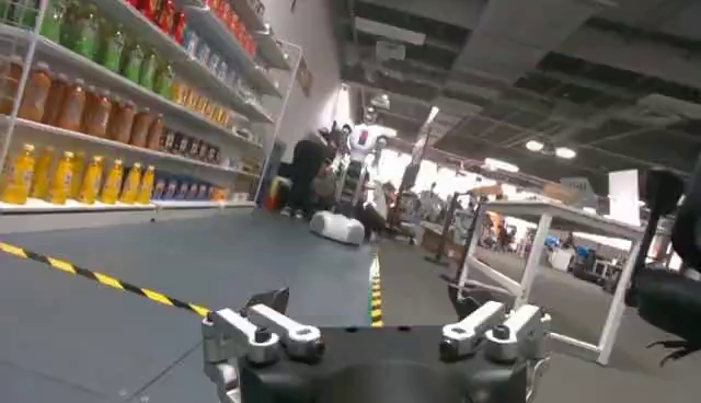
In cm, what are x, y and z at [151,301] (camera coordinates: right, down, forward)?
(-69.4, 31.7, 122.9)

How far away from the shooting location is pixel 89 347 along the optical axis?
2.857 ft

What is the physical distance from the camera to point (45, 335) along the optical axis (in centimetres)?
86.6

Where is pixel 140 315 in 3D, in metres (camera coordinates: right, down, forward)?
(-0.660, 0.330, 1.109)

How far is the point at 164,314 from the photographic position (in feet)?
3.824

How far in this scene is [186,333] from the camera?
3.547 feet

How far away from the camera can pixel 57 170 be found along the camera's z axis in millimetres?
1565

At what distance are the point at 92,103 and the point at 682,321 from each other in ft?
7.225

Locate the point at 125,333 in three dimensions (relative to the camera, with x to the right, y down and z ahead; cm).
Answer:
(-62.8, 34.1, 98.3)

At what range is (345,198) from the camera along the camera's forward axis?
4.622 meters

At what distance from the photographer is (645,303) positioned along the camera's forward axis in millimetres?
759

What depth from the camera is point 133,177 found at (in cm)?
203.1

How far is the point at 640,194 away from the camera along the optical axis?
5.850 ft

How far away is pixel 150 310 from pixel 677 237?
62.13 inches
